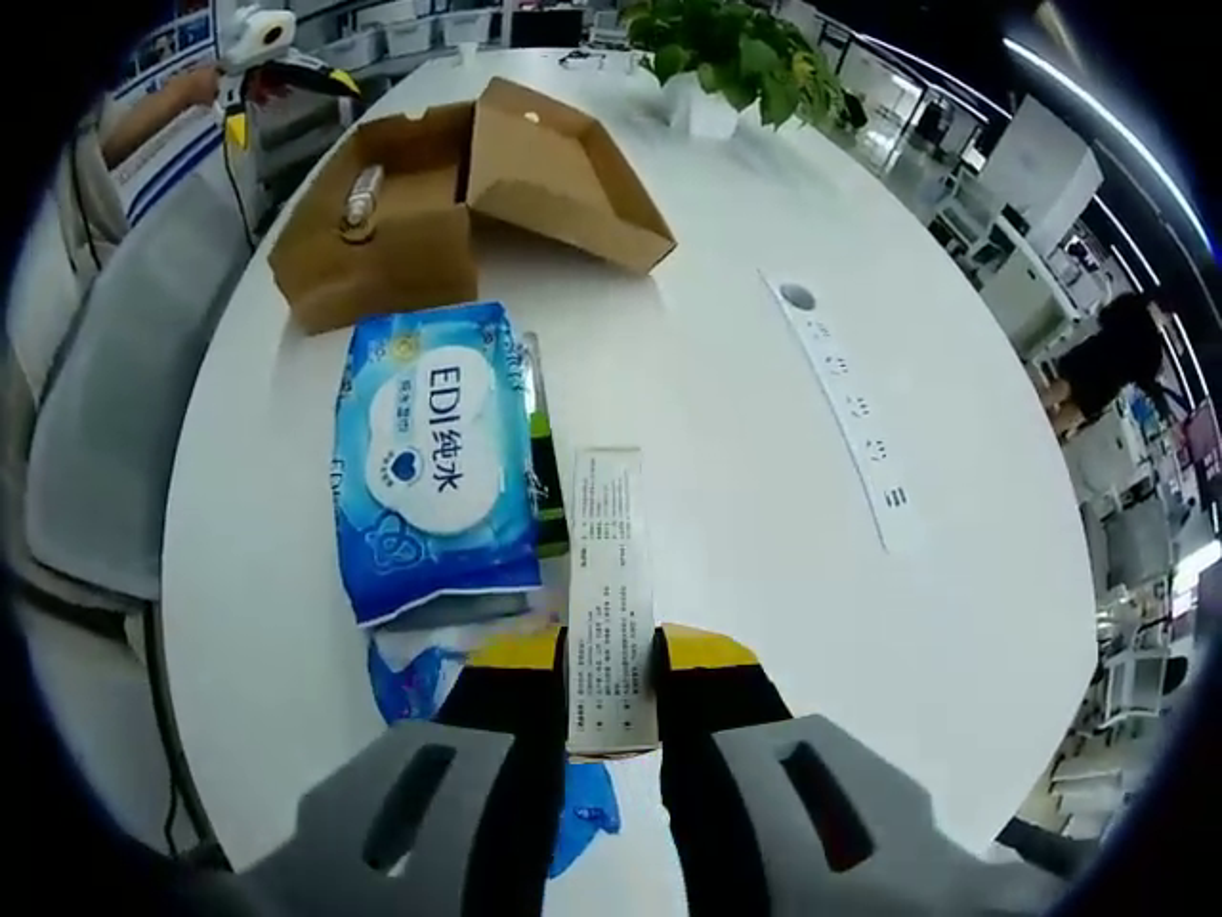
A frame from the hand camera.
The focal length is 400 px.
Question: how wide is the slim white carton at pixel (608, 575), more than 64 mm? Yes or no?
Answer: No

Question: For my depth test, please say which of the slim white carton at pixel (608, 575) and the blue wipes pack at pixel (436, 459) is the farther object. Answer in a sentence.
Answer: Of the pair the slim white carton at pixel (608, 575) and the blue wipes pack at pixel (436, 459), the one farther out is the blue wipes pack.

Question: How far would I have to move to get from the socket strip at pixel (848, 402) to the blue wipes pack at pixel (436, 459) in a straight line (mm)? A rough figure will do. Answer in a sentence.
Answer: From the socket strip at pixel (848, 402) to the blue wipes pack at pixel (436, 459) it is 310 mm.

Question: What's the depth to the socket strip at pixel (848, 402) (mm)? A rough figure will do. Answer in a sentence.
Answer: The scene depth at the socket strip at pixel (848, 402) is 296 mm.

